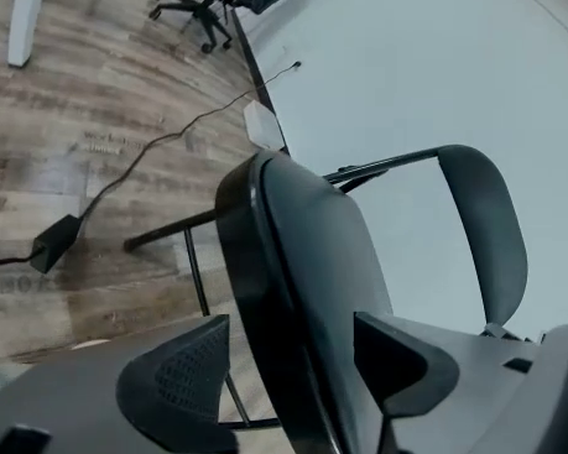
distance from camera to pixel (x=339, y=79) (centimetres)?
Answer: Roughly 81.9 cm
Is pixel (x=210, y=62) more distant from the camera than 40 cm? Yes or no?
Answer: Yes
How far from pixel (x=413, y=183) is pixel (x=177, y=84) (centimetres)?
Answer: Roughly 105.7 cm
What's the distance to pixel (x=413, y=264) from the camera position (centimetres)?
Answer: Roughly 68.7 cm
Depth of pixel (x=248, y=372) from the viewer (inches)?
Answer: Roughly 18.4 in
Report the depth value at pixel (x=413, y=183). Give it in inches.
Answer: Roughly 26.7 in
